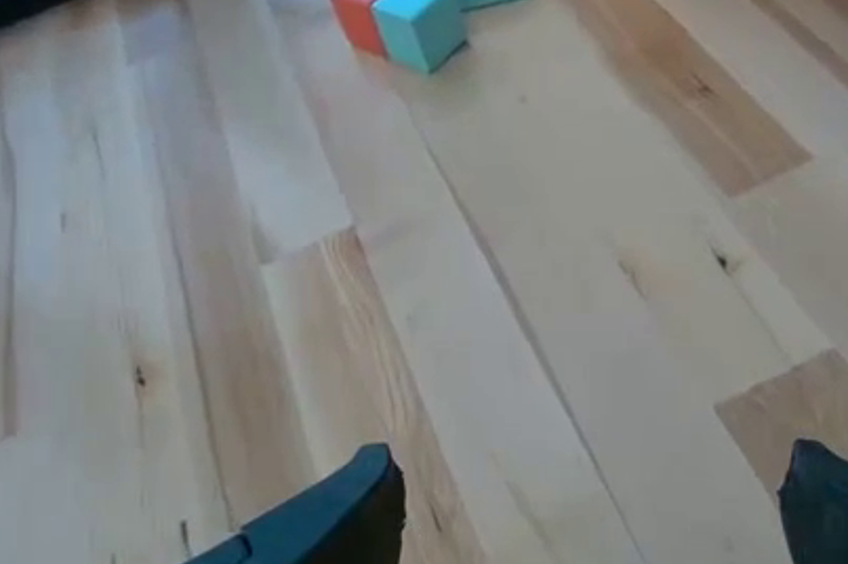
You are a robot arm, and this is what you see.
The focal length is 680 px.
Query: Is 10 centimetres more than the distance from the fingertips to the teal cube at <407, 26>?
Result: no
